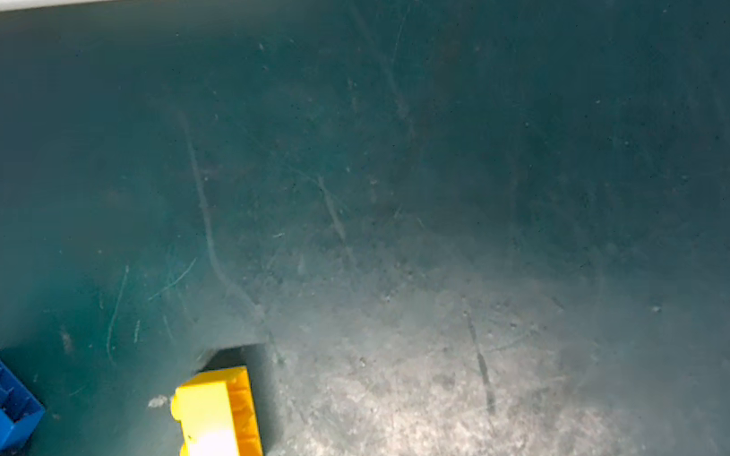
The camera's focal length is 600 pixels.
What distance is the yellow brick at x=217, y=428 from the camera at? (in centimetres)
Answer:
Roughly 20.6 cm from the viewpoint.
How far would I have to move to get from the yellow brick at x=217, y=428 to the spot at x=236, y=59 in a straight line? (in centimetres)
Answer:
Roughly 11.8 cm in a straight line.
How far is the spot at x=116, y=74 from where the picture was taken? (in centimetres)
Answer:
22.1 cm from the camera.
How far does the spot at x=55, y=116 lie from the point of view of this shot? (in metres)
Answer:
Somewhere near 0.229 m.
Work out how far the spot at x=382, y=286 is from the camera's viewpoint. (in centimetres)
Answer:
20.2 cm, roughly.
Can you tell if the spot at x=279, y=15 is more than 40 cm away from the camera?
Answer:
No.
